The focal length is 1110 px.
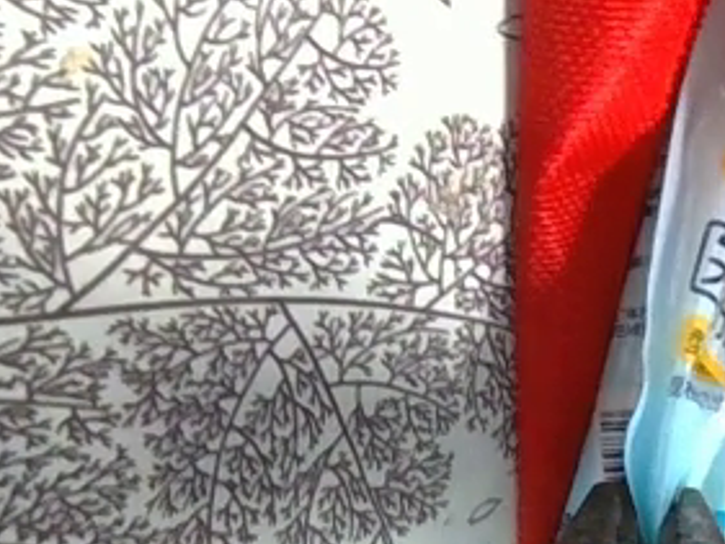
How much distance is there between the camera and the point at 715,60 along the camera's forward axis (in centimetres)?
13.6

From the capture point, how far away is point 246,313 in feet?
0.390

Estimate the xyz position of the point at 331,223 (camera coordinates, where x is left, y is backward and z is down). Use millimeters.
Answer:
(3, -122, -5)

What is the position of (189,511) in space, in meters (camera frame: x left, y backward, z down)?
(0.017, -0.120, 0.025)

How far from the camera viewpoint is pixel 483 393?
0.472 feet

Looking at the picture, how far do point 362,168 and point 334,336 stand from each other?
0.019 metres

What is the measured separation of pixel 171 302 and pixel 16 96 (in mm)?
23

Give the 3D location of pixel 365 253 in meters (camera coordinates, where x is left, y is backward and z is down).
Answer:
(-0.001, -0.126, -0.002)

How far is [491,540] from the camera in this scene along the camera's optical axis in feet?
0.499

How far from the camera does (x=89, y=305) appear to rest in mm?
108

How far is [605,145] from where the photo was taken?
0.132 meters

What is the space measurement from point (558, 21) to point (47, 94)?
0.055m

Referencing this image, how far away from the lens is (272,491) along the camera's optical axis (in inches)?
4.96

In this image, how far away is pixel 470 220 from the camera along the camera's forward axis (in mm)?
135

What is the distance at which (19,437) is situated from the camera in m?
0.107
